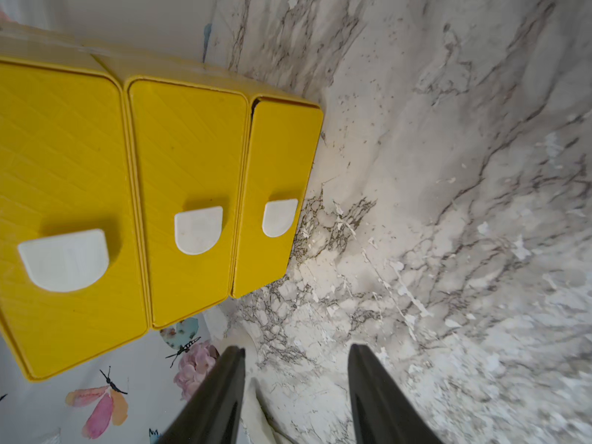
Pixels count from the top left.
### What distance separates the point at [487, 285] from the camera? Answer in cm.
about 15.4 centimetres

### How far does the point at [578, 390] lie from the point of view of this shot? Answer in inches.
about 5.2 inches

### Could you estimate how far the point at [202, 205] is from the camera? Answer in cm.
about 18.2 centimetres

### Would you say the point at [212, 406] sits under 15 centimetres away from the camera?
yes

